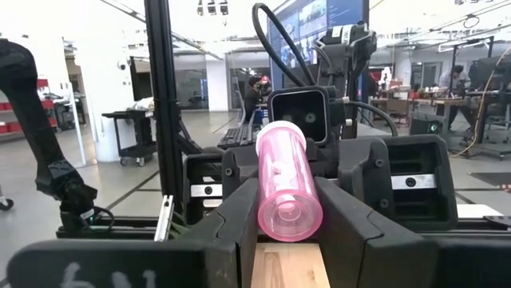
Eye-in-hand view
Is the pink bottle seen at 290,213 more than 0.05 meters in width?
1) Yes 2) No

2)

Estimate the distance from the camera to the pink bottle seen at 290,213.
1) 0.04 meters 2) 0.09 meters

2)

